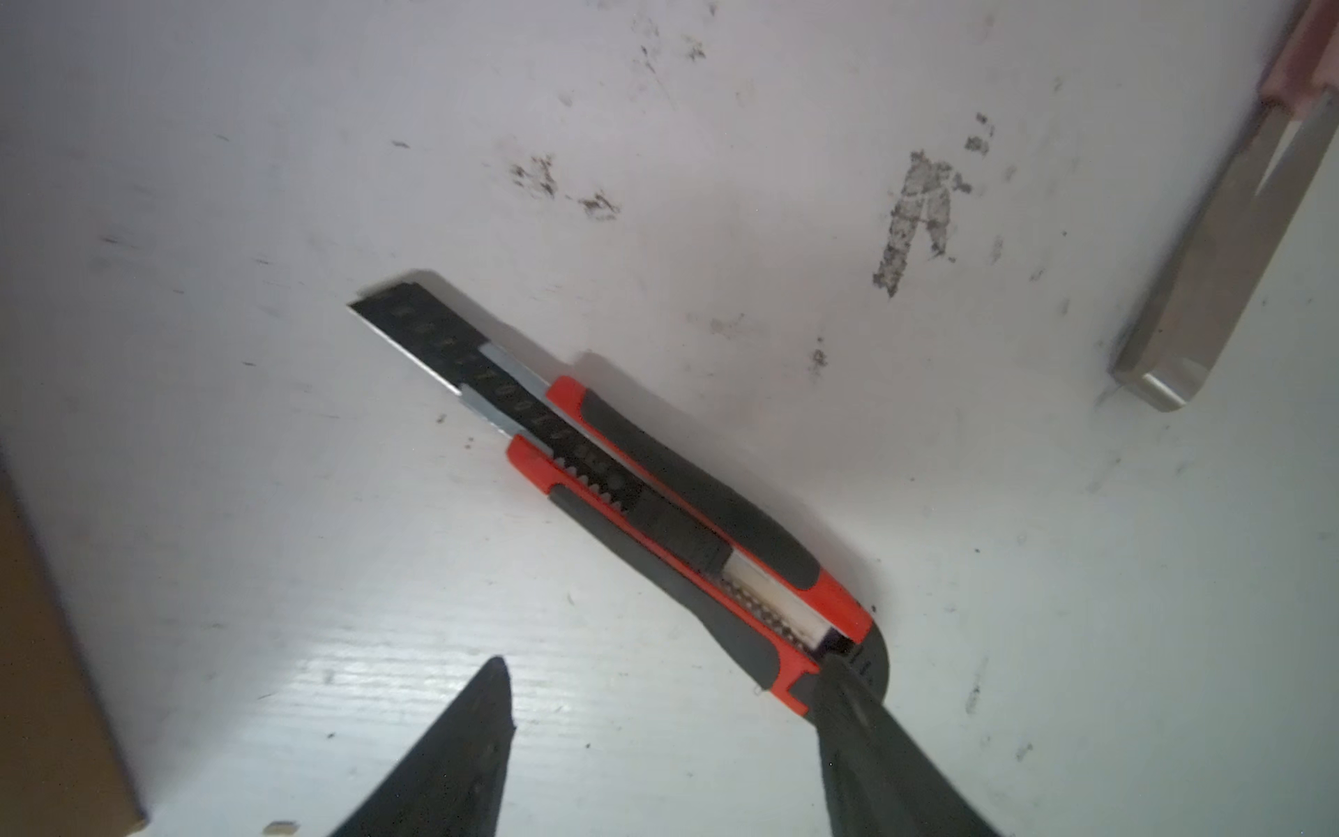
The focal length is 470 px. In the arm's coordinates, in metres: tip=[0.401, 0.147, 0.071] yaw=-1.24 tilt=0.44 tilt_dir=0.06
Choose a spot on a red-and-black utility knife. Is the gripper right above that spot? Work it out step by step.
Red-and-black utility knife: at (657, 510)
Where the gripper would land: (642, 582)
Error right in the picture ≈ 0.004 m
Error up in the picture ≈ 0.021 m
Picture right, in the arm's axes = (cos(yaw), sin(yaw)) = (cos(-1.24), sin(-1.24)) = (0.325, -0.946)
Picture up, in the arm's axes = (-sin(yaw), cos(yaw)) = (0.946, 0.325)
Move = error right * picture right + error up * picture up = 0.004 * (0.325, -0.946) + 0.021 * (0.946, 0.325) = (0.021, 0.003) m
Target = tip + move = (0.401, 0.147) + (0.021, 0.003) = (0.422, 0.150) m
Length of the move = sqrt(0.021^2 + 0.003^2) = 0.021 m
Lined up (within 0.02 m)? 0.021 >= 0.02, so no
